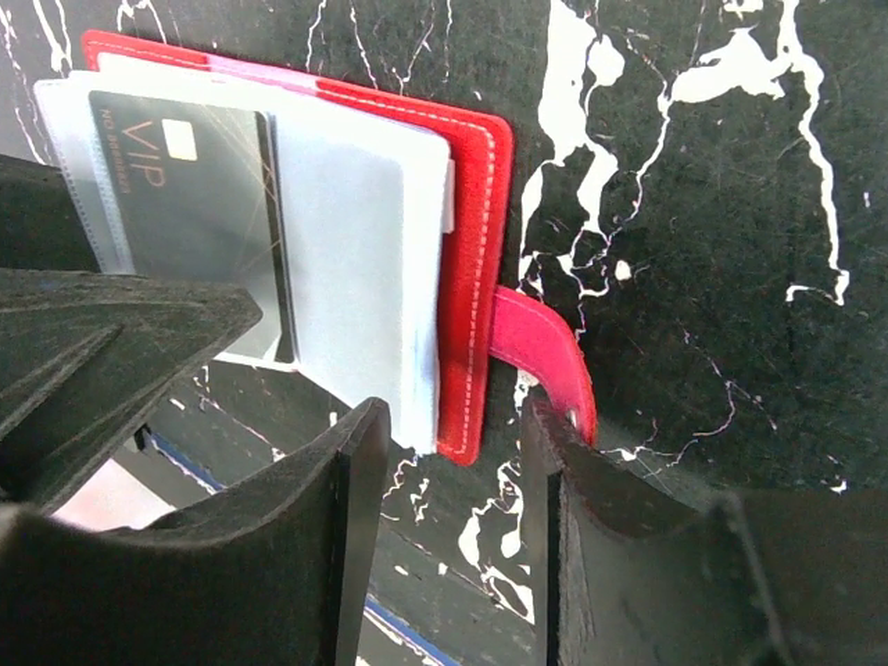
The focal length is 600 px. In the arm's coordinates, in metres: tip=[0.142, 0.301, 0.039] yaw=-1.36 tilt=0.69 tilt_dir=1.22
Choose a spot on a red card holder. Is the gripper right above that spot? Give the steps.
Red card holder: pixel (496, 322)
Going straight down, the gripper lands at: (502, 367)
Error right in the picture ≈ -0.002 m
Error up in the picture ≈ 0.015 m
Picture right, in the arm's axes = (cos(yaw), sin(yaw)) = (cos(-1.36), sin(-1.36)) = (0.209, -0.978)
Picture up, in the arm's axes = (-sin(yaw), cos(yaw)) = (0.978, 0.209)
Move = error right × picture right + error up × picture up = -0.002 × (0.209, -0.978) + 0.015 × (0.978, 0.209) = (0.014, 0.005) m
Goal = tip + move = (0.142, 0.301) + (0.014, 0.005) = (0.156, 0.306) m
Distance to move = √(0.014² + 0.005²) = 0.015 m
Lined up (within 0.02 m)? 0.015 < 0.02, so yes
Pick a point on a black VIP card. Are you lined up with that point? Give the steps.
Black VIP card: pixel (189, 151)
Going straight down, the gripper lands at: (502, 367)
Error right in the picture ≈ -0.093 m
Error up in the picture ≈ 0.052 m
Picture right, in the arm's axes = (cos(yaw), sin(yaw)) = (cos(-1.36), sin(-1.36)) = (0.209, -0.978)
Picture up, in the arm's axes = (-sin(yaw), cos(yaw)) = (0.978, 0.209)
Move = error right × picture right + error up × picture up = -0.093 × (0.209, -0.978) + 0.052 × (0.978, 0.209) = (0.031, 0.102) m
Goal = tip + move = (0.142, 0.301) + (0.031, 0.102) = (0.173, 0.403) m
Distance to move = √(0.031² + 0.102²) = 0.107 m
Lined up (within 0.02 m)? 0.107 ≥ 0.02, so no
